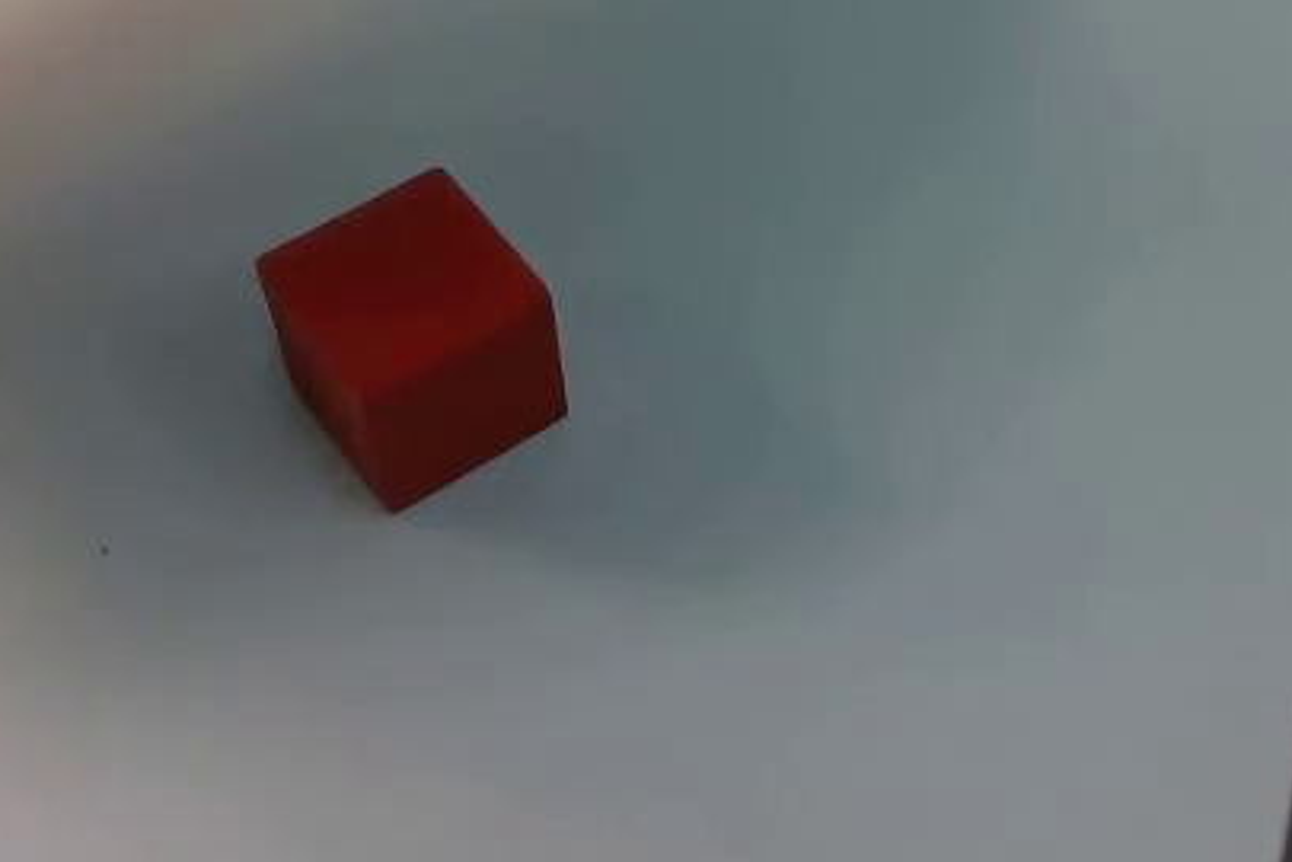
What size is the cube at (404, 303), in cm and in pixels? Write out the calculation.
Actual size ≈ 6.7 cm
Edge pixels: (356, 209), (486, 465)
Size in the image = √((486 - 356)² + (465 - 209)²) = 287 px
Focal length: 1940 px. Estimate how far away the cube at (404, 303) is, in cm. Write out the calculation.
Depth = focal length · actual size / size in the image = 1940 · 6.7 / 287 = 45.3 cm
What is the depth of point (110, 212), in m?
0.509
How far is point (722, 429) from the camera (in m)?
0.465
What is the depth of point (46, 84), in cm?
53.9
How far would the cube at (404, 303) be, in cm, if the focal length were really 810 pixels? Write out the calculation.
Depth = focal length · actual size / size in the image = 810 · 6.7 / 287 = 18.9 cm
